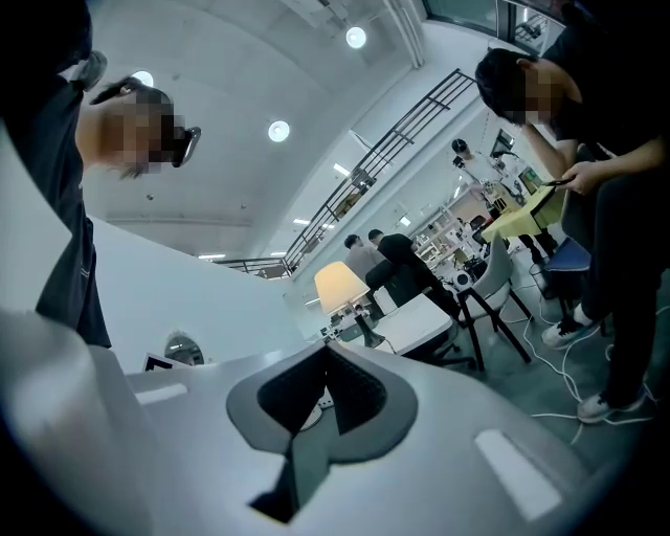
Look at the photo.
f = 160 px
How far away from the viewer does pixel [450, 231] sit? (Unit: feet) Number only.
9.0

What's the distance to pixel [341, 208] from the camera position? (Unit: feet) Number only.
13.2

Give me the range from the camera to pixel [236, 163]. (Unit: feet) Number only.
11.6

